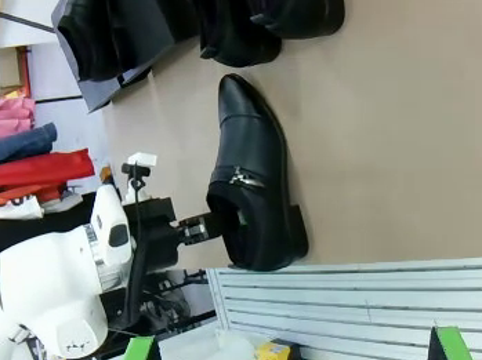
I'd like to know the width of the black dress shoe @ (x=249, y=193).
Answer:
~10 centimeters.
